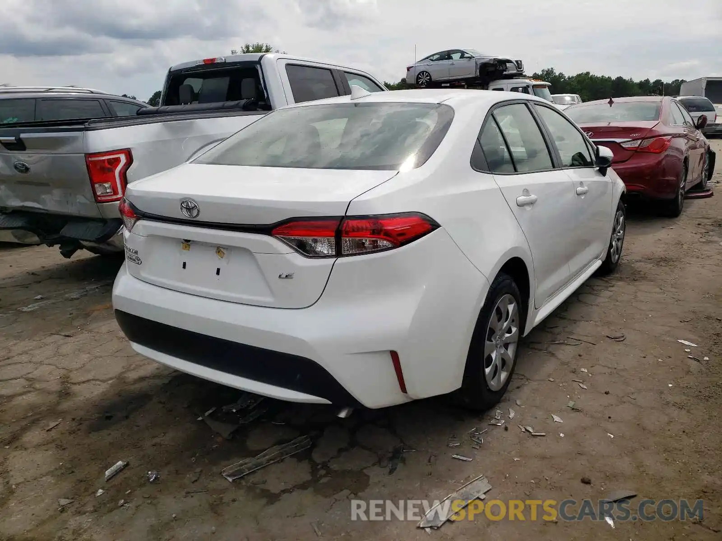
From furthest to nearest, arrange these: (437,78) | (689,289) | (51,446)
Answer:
1. (437,78)
2. (689,289)
3. (51,446)

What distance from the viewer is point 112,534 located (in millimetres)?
2158

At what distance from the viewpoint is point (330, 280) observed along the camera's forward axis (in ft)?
7.07

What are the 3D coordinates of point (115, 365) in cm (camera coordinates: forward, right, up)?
(360, -159, -62)

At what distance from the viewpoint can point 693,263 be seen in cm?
541

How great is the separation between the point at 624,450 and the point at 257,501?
5.47ft

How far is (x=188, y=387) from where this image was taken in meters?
3.29

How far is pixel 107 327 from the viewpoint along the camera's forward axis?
4.24 m

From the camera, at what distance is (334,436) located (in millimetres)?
2758

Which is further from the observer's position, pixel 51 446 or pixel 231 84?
pixel 231 84

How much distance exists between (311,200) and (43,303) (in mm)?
3795

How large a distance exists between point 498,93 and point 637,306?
2.14 metres

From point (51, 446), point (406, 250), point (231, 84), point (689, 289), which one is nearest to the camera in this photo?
point (406, 250)

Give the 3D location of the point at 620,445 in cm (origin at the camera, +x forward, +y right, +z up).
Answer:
(261, 121, -82)

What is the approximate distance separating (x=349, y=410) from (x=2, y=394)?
228 cm

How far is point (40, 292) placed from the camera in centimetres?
523

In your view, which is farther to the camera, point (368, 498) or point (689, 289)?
point (689, 289)

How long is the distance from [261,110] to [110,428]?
3608 millimetres

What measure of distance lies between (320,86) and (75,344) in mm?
3778

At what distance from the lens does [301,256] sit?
2.17m

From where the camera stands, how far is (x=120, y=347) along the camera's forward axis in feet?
12.7

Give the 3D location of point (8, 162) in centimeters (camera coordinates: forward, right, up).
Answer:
(475, -301, 93)
